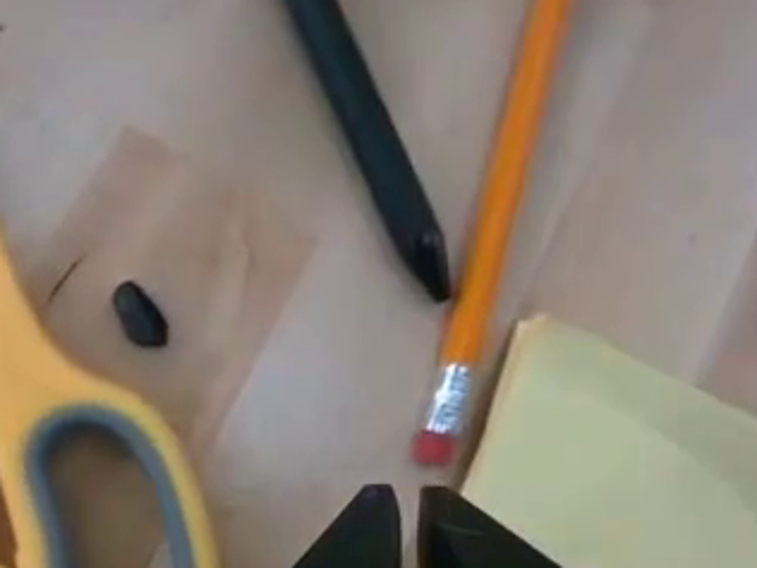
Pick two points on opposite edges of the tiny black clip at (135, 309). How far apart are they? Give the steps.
Physical size ≈ 1.3 cm
Edge pixels: (122, 283), (155, 347)
Size in pixels = sqrt((155 - 122)^2 + (347 - 283)^2) = 72 px
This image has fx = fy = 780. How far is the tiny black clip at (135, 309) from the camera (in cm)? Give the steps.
Distance = focal length * physical size / size in pixels = 780 * 1.3 / 72 = 14.1 cm
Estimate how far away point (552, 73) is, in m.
0.17
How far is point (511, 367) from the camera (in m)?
0.17
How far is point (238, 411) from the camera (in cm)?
15.1
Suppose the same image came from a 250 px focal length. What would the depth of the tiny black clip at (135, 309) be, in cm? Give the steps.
Distance = focal length * physical size / size in pixels = 250 * 1.3 / 72 = 4.5 cm
